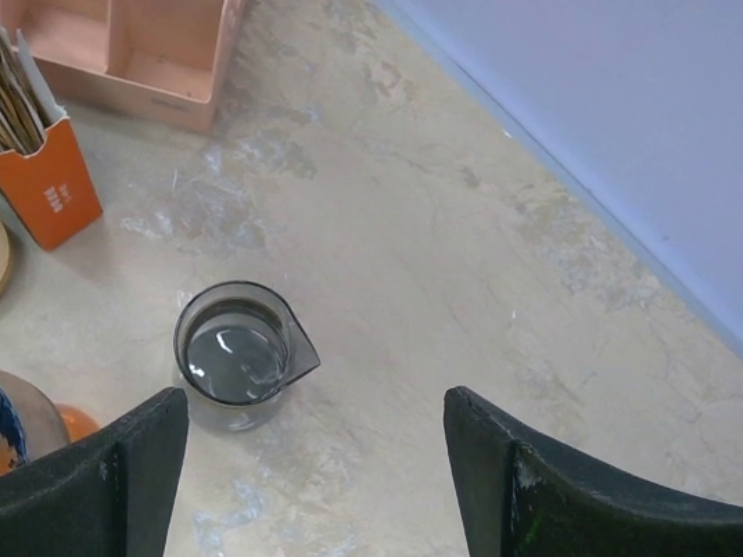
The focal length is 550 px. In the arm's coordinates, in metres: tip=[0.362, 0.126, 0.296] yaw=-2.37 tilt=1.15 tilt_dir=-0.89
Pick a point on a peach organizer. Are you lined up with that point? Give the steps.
Peach organizer: pixel (149, 58)
Going straight down, the gripper lands at: (247, 450)
Gap right in the image ≈ -0.097 m
Gap up in the image ≈ 0.336 m
Image right, in the arm's axes = (cos(yaw), sin(yaw)) = (cos(-2.37), sin(-2.37)) = (-0.717, -0.697)
Image up, in the arm's axes = (-sin(yaw), cos(yaw)) = (0.697, -0.717)
Move = gap right * image right + gap up * image up = -0.097 * (-0.717, -0.697) + 0.336 * (0.697, -0.717) = (0.304, -0.173) m
New position = tip + move = (0.362, 0.126) + (0.304, -0.173) = (0.666, -0.047) m
Distance to move = sqrt(0.304^2 + (-0.173)^2) = 0.350 m
Lined up (within 0.02 m)? 0.350 >= 0.02, so no
